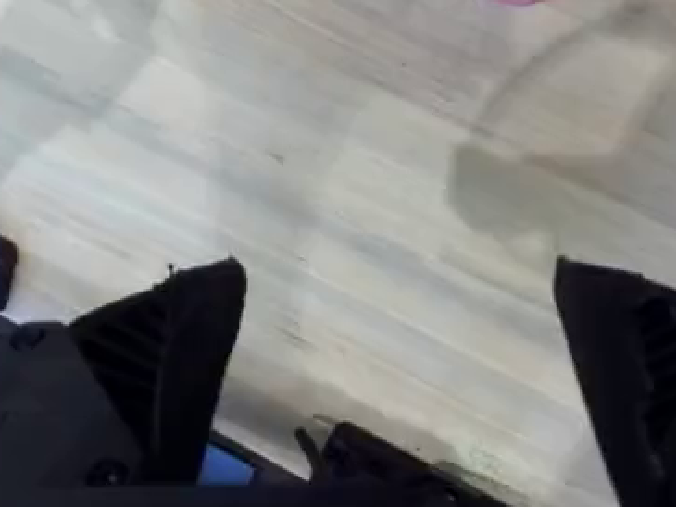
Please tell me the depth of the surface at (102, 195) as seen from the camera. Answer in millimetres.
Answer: The surface at (102, 195) sits 540 millimetres from the camera.
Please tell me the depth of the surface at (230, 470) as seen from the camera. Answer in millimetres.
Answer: The surface at (230, 470) sits 567 millimetres from the camera.
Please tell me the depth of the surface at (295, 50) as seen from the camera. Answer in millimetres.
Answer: The surface at (295, 50) sits 456 millimetres from the camera.
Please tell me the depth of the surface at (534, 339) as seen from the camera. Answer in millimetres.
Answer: The surface at (534, 339) sits 465 millimetres from the camera.
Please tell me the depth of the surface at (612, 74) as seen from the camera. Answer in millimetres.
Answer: The surface at (612, 74) sits 397 millimetres from the camera.
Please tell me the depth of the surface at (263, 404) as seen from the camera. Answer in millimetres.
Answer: The surface at (263, 404) sits 552 millimetres from the camera.
